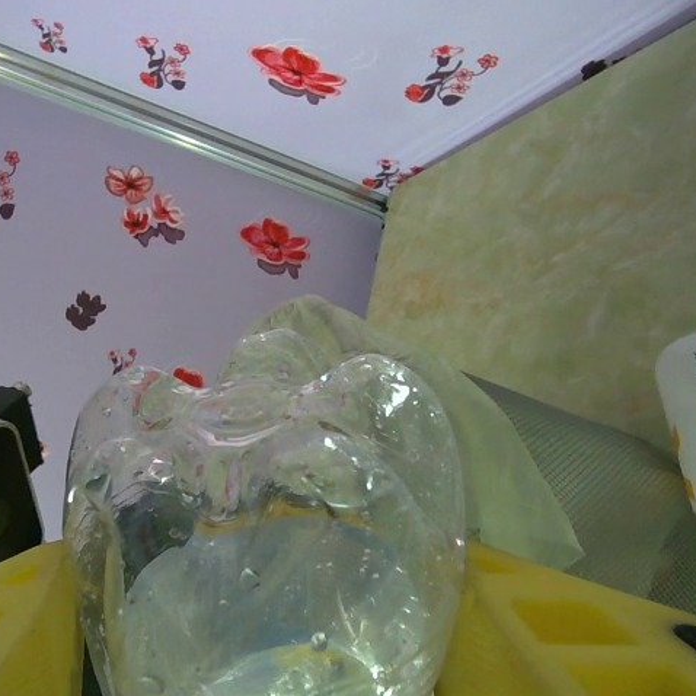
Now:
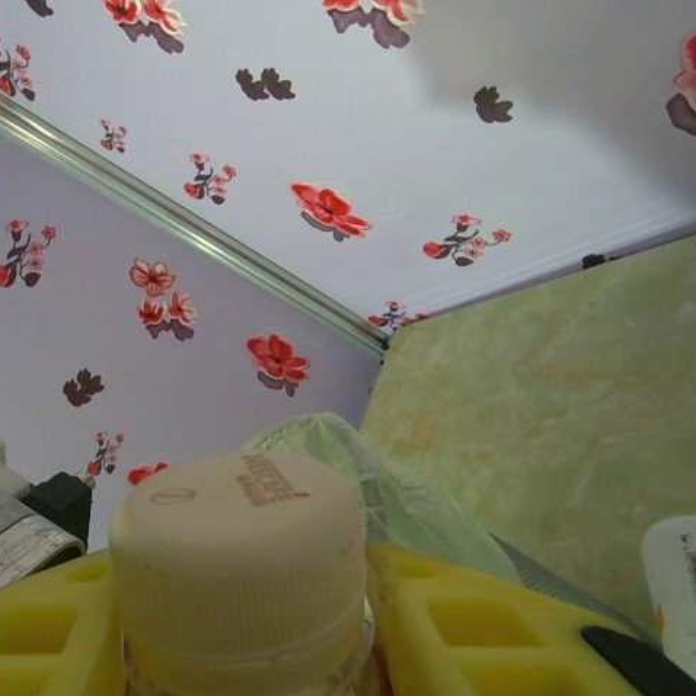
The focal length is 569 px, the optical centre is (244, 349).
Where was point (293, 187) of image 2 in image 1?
[253, 52]
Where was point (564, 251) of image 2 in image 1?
[558, 65]
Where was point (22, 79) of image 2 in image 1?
out of view
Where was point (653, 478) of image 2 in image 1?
[668, 297]
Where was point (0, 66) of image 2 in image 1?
out of view
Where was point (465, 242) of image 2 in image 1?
[449, 77]
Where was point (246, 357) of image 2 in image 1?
[242, 247]
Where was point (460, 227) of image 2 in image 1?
[442, 61]
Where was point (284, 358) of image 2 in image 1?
[282, 241]
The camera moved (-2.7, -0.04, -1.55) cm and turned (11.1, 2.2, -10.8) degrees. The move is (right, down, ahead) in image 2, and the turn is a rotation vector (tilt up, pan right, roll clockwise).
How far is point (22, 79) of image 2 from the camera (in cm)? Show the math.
Same point in image 1: out of view, so can't triangulate
Depth by eye ≈ 75.9 cm
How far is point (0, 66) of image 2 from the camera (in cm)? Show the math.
Same point in image 1: out of view, so can't triangulate
Depth by eye ≈ 75.2 cm
